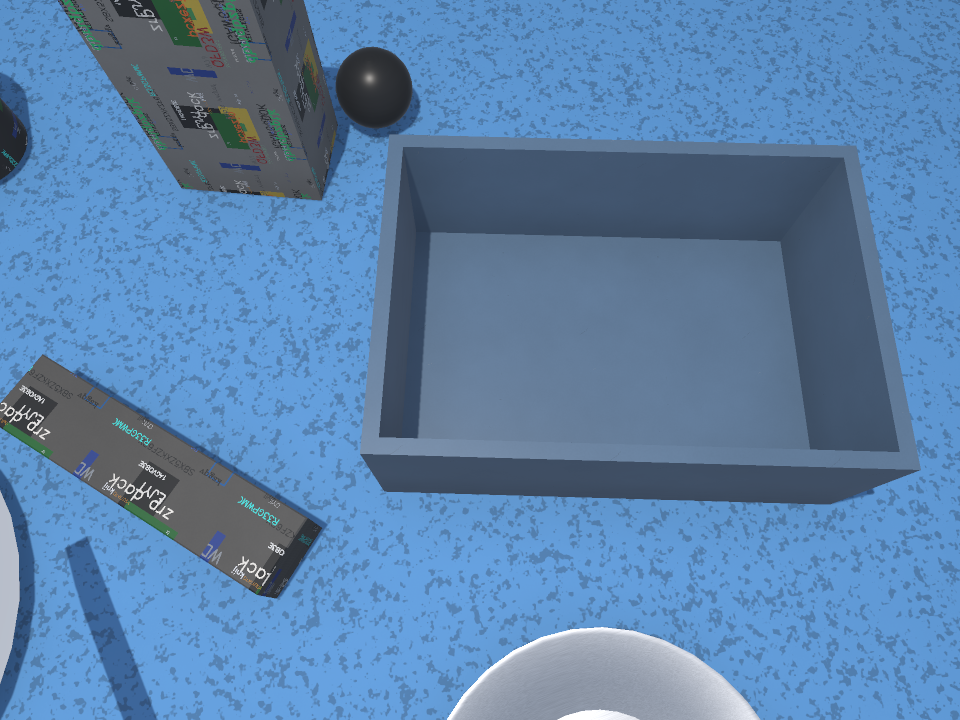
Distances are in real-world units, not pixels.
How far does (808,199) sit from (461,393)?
23.3 centimetres

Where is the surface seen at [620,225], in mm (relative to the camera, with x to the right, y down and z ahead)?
(89, -85, 448)

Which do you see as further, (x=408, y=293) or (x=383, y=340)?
(x=408, y=293)

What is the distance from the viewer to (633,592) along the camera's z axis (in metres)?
0.384

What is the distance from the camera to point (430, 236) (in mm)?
461

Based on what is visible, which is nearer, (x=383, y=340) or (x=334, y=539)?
(x=383, y=340)

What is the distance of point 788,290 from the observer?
44.6 centimetres

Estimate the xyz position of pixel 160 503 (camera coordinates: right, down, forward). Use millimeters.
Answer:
(-163, 73, 364)

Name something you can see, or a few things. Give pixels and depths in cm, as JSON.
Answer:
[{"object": "bin", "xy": [631, 323], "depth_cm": 43.9}, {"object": "ball", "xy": [374, 87], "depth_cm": 45.3}]

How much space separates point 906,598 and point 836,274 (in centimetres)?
17.9

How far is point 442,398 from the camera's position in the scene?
16.58 inches

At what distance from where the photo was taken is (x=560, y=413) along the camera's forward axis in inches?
16.45

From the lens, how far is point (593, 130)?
1.627 feet

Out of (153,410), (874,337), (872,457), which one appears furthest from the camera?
(153,410)

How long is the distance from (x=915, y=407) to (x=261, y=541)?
14.94 inches

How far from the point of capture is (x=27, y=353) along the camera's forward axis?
1.425ft

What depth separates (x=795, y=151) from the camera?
15.01 inches

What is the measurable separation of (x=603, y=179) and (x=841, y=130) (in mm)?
212
